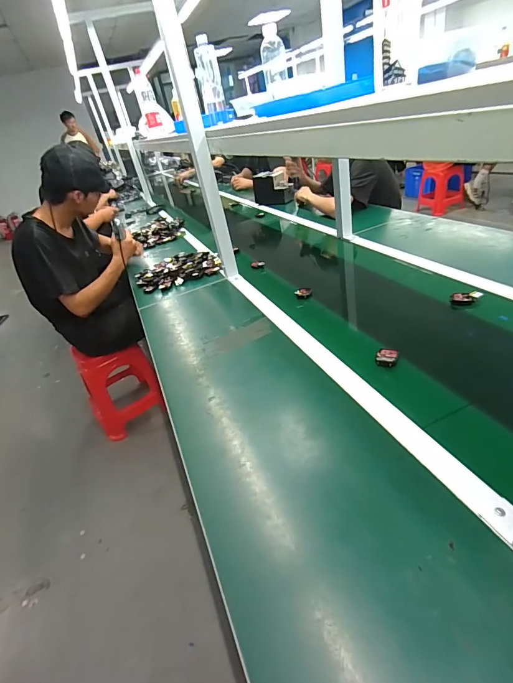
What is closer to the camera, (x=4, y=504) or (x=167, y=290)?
(x=167, y=290)

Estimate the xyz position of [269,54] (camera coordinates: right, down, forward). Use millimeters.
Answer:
(39, -834, 1019)

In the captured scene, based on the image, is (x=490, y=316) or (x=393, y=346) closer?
(x=490, y=316)

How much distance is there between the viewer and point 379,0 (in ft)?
1.561

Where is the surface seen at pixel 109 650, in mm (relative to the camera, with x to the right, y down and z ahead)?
(-421, 890, 1008)

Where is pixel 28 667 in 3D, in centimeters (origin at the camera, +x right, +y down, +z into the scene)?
(-64.0, 91.4, 98.4)

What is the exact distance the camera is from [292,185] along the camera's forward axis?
1.769 meters

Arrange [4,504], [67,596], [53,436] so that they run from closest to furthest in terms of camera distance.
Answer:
[67,596] → [4,504] → [53,436]

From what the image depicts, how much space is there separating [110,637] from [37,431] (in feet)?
3.716

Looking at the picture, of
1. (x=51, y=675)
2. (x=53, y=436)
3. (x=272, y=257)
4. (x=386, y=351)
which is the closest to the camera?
(x=386, y=351)

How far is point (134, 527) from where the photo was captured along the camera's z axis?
4.097 ft

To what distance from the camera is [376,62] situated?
0.516 m

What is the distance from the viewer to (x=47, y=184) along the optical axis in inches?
47.39

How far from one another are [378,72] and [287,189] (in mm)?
1303

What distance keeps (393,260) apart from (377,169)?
0.680 metres

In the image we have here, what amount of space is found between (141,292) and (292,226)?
1039 mm

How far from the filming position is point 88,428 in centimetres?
180.3

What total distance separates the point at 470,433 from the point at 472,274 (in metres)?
0.518

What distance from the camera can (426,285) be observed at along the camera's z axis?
88.8 cm

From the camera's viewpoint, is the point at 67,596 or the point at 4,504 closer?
the point at 67,596

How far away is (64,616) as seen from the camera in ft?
3.517

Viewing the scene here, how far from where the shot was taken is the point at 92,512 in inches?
52.26

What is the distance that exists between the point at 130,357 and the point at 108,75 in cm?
181.3
